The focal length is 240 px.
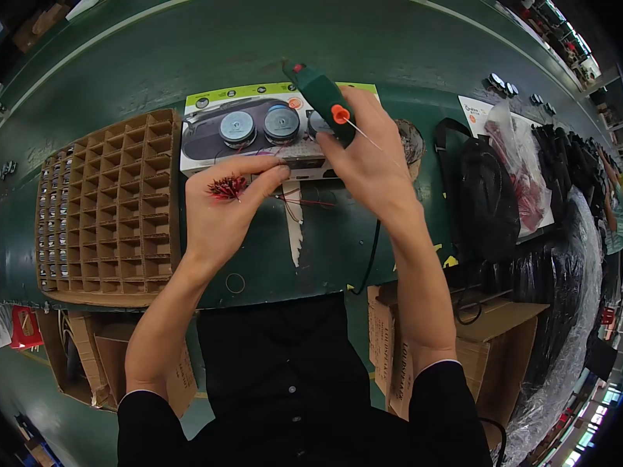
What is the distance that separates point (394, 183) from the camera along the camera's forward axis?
8.14 inches

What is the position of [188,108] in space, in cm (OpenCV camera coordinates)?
(-17.4, -18.1, 27.6)

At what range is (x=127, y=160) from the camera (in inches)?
12.75

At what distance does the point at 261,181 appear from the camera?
221 mm

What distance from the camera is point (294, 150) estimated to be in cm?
28.9

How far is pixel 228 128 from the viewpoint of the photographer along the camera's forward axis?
0.257 meters

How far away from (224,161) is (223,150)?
0.080 m

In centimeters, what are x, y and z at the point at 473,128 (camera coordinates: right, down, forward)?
(41.4, -26.1, 45.5)

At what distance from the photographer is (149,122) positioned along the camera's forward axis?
1.047 ft

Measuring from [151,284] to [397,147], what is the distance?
0.387 meters

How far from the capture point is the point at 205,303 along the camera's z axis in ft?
1.161

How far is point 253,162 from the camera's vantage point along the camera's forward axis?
0.211 metres

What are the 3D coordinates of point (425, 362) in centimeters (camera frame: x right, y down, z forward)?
(17.4, 19.1, 28.8)

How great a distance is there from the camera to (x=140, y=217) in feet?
1.016

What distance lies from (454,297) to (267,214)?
0.712 metres

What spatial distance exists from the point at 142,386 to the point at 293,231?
13.74 inches
